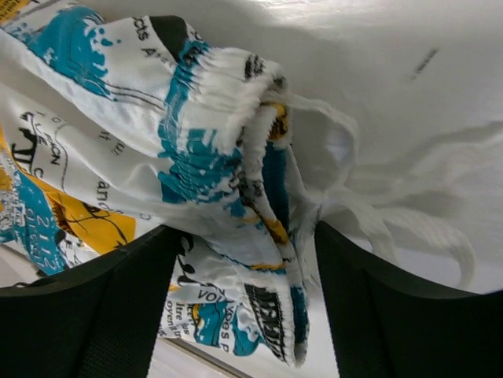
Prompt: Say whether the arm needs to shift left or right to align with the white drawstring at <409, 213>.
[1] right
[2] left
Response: [1] right

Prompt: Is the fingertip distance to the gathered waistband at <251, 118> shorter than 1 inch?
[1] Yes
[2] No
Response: [2] No

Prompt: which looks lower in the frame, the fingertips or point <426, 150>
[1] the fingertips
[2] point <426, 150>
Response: [1] the fingertips

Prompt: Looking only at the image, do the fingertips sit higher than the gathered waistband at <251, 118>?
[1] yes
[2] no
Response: [2] no

